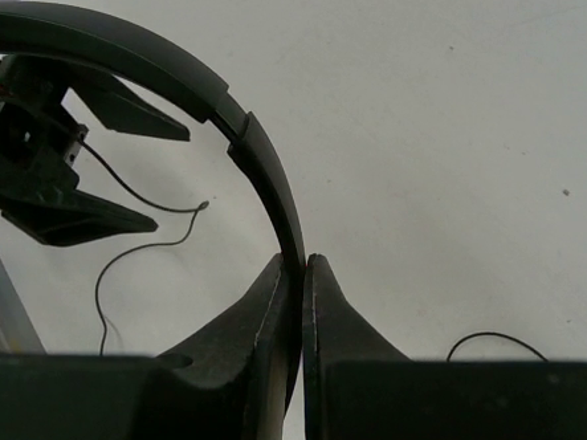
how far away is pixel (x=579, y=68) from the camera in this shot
20.7 inches
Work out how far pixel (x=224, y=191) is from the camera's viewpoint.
21.9 inches
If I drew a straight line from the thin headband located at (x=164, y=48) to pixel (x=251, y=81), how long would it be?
20.1 inches
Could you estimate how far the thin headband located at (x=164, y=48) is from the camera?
4.5 inches
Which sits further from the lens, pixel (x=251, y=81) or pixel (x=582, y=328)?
Pixel (x=251, y=81)
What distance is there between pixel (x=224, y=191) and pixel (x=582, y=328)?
14.3 inches
